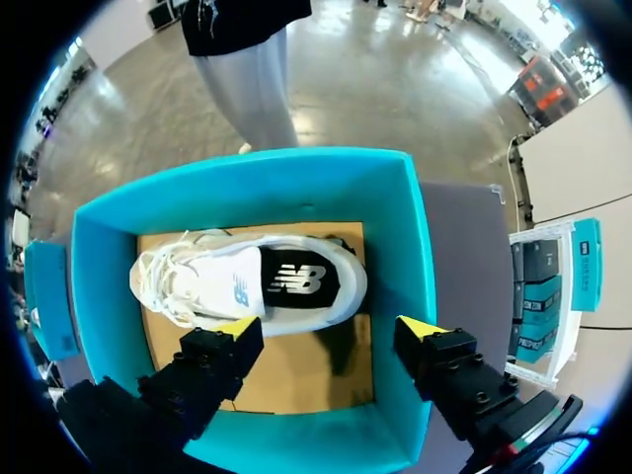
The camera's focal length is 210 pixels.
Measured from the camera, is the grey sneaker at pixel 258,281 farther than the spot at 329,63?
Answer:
no
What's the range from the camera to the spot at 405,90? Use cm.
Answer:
130.6 centimeters from the camera.
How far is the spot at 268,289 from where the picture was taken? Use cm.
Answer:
Approximately 20.4 centimeters.
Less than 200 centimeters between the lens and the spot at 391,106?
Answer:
yes
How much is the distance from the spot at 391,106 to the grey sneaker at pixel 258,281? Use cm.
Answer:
I get 160.6 centimeters.
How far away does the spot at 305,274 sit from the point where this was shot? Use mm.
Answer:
Depth: 207 millimeters.
